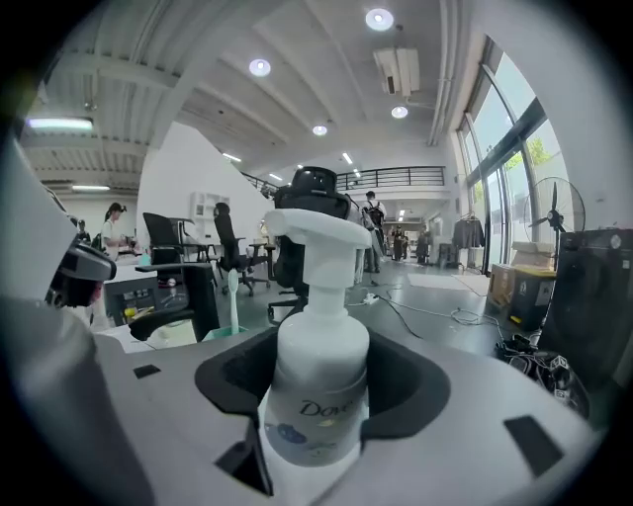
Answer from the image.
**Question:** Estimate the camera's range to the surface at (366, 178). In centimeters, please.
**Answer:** 613 centimeters.

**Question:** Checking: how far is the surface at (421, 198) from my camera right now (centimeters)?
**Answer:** 513 centimeters.

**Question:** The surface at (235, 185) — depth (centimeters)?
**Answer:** 408 centimeters.

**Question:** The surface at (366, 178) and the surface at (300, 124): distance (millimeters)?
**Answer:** 4029 millimeters.

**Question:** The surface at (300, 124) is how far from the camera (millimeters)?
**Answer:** 5623 millimeters.

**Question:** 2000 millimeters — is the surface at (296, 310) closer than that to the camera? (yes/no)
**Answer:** Yes.

